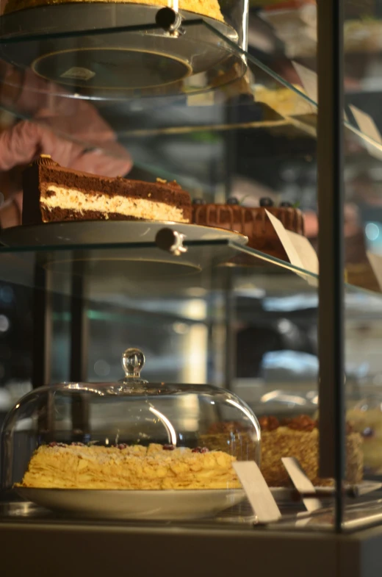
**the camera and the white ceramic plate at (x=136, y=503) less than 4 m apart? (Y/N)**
Y

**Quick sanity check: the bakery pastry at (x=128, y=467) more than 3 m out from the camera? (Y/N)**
N

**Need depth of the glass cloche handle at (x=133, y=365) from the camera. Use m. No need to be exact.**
about 1.7 m

